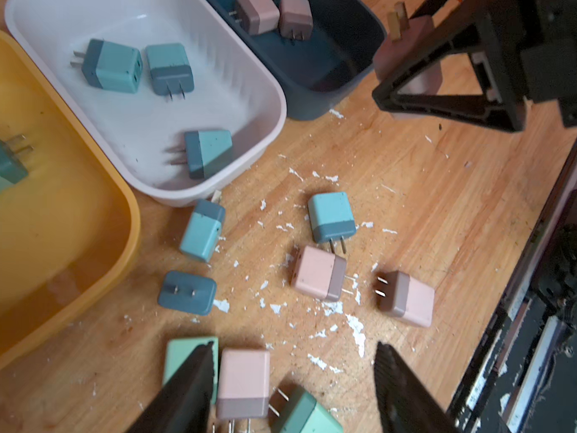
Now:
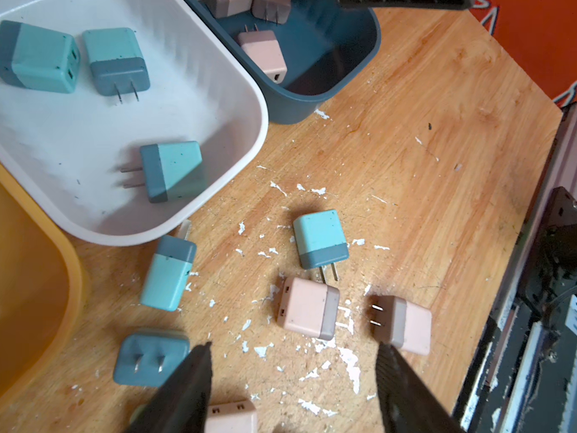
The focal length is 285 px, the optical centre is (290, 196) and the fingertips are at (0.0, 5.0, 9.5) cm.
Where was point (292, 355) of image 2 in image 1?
[303, 315]
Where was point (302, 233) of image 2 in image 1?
[314, 209]
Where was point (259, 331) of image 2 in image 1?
[274, 291]
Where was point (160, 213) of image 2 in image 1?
[198, 181]
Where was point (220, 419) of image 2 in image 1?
[238, 355]
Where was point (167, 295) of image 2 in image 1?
[200, 244]
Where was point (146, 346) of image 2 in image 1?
[183, 280]
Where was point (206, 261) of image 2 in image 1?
[232, 229]
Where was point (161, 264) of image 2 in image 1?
[197, 221]
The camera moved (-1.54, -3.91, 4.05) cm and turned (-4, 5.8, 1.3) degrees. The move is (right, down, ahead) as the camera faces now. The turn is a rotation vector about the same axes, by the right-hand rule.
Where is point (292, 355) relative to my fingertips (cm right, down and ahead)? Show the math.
In image 1: (303, 315)
Lens distortion: small
Without the rotation = (303, 315) rotated by (4, -5.8, -1.3) degrees = (277, 292)
Parallax in y = 292 - 355 = -63 px
Pixels from centre = 292 - 196 = 96 px
Depth = (focal length * move down - pixels from centre * move ahead) / parallax = (285 * (-3.91) - 96 * 4.05) / (-63) = (-1114.35 - 388.8) / (-63) = -1503.15 / (-63) = 23.9 cm
Right of the camera ≈ 0.2 cm
Down from the camera ≈ 12.5 cm
From the fingertips = (right, down, depth) - fingertips = (0.2, 12.5, 23.9) - (0.0, 5.0, 9.5) = (0.2, 7.5, 14.4) cm
Would the fingertips close on that exact spot? no
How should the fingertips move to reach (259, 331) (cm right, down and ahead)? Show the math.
In image 1: (274, 291)
Lens distortion: small
Without the rotation = (274, 291) rotated by (4, -5.8, -1.3) degrees = (247, 271)
Parallax in y = 271 - 331 = -60 px
Pixels from centre = 271 - 196 = 75 px
Depth = (focal length * move down - pixels from centre * move ahead) / parallax = (285 * (-3.91) - 75 * 4.05) / (-60) = (-1114.35 - 303.75) / (-60) = -1418.1 / (-60) = 23.6 cm
Right of the camera ≈ -2.6 cm
Down from the camera ≈ 10.4 cm
From the fingertips = (right, down, depth) - fingertips = (-2.6, 10.4, 23.6) - (0.0, 5.0, 9.5) = (-2.6, 5.4, 14.1) cm
Would the fingertips close on that exact spot? no
